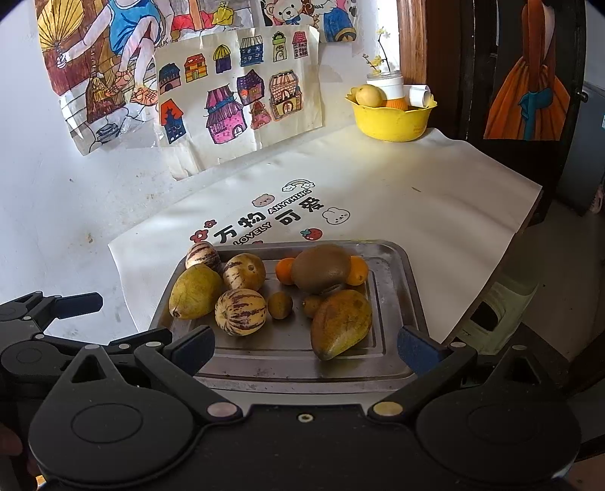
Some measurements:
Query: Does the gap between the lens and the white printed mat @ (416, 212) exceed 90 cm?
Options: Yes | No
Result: No
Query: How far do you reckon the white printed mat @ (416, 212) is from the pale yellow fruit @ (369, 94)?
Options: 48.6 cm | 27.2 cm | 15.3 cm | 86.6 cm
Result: 27.2 cm
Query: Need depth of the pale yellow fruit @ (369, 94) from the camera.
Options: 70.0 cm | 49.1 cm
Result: 49.1 cm
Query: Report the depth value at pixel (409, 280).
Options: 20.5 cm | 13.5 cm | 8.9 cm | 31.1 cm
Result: 31.1 cm
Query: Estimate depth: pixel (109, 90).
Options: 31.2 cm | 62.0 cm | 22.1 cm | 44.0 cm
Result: 31.2 cm
